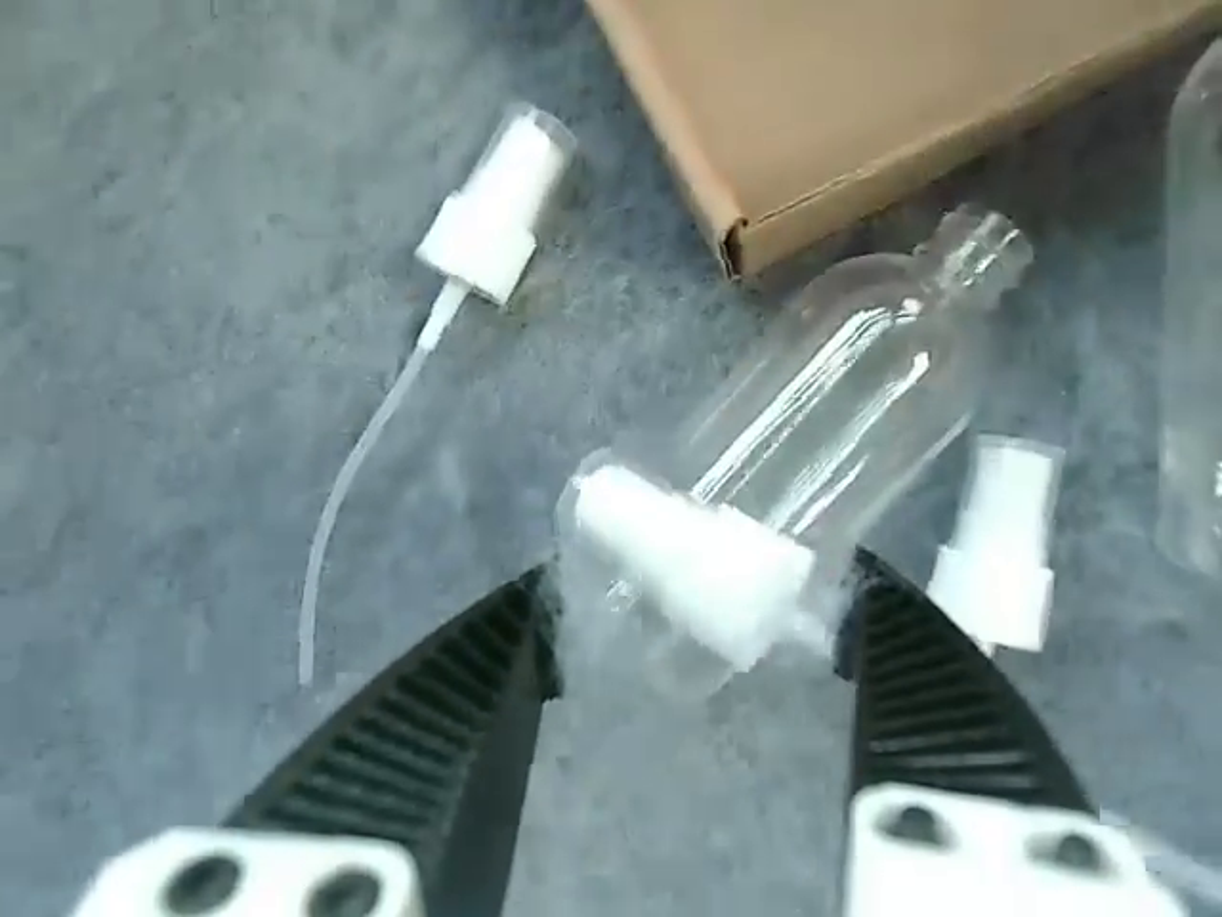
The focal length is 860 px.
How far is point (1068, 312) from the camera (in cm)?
18.4
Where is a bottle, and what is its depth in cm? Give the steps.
Position in the image: (1190, 449)
Endpoints: (1188, 77), (1188, 566)
Size in the image = 566 - 77 = 489 px
Physical size ≈ 10.2 cm
Distance from the camera = focal length * physical size / size in the image = 860 * 10.2 / 489 = 17.9 cm
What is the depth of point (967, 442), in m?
0.188
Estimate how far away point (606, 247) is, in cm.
20.3
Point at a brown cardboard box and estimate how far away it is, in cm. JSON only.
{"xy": [799, 113], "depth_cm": 19.3}
